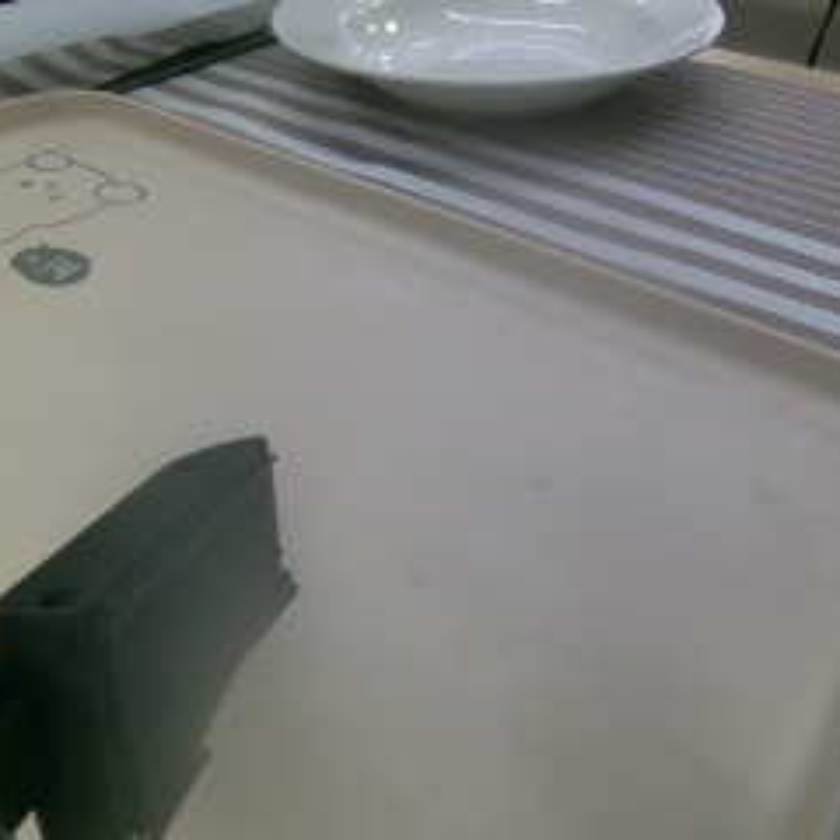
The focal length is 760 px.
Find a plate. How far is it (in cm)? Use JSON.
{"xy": [474, 57], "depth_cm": 38.7}
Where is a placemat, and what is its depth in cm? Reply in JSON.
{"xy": [799, 201], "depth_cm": 28.2}
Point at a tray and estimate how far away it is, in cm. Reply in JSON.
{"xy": [614, 491], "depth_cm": 17.5}
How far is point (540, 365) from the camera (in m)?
0.21
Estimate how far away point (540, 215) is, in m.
0.27
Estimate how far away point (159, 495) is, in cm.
7.7
